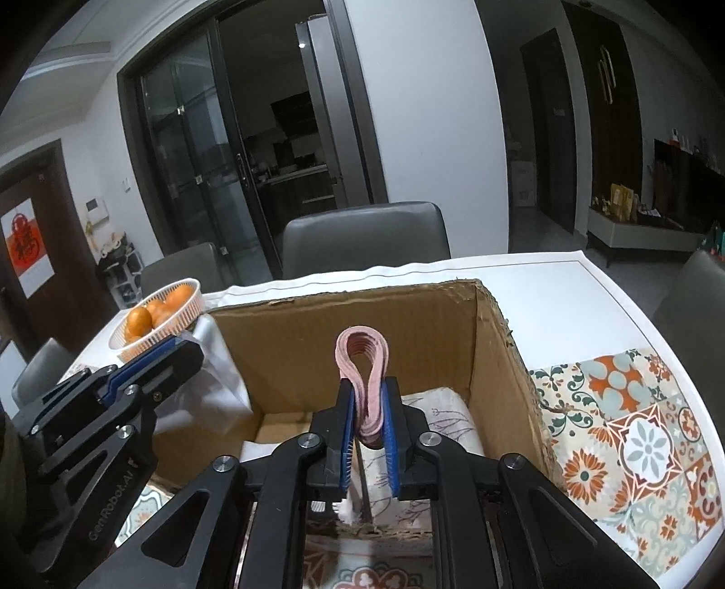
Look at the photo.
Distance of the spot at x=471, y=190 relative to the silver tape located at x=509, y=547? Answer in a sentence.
I can't see the silver tape here.
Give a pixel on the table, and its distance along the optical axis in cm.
x=544, y=281, 40.5 centimetres
